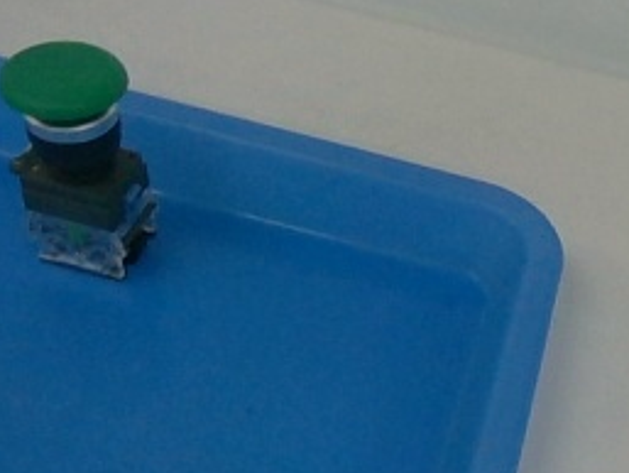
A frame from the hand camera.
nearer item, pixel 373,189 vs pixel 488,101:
pixel 373,189
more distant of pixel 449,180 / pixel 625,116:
pixel 625,116
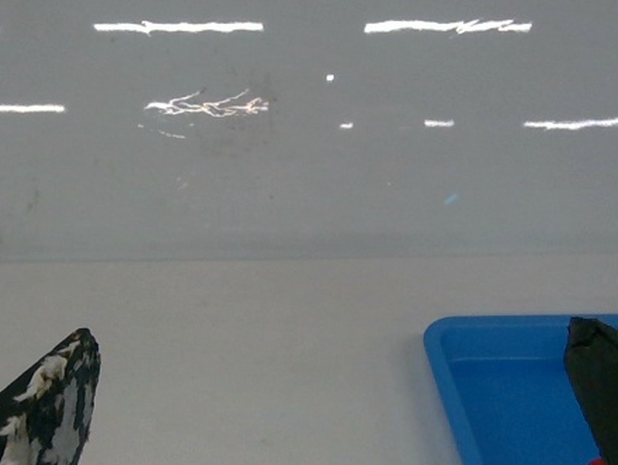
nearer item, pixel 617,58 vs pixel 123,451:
pixel 123,451
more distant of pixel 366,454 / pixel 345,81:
pixel 345,81
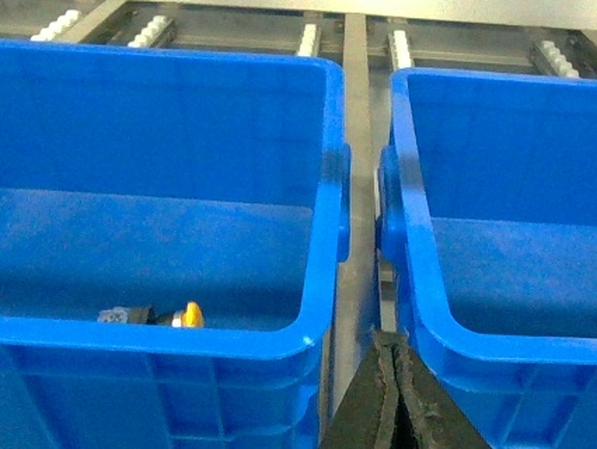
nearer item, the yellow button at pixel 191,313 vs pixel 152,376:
pixel 152,376
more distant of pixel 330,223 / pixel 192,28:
pixel 192,28
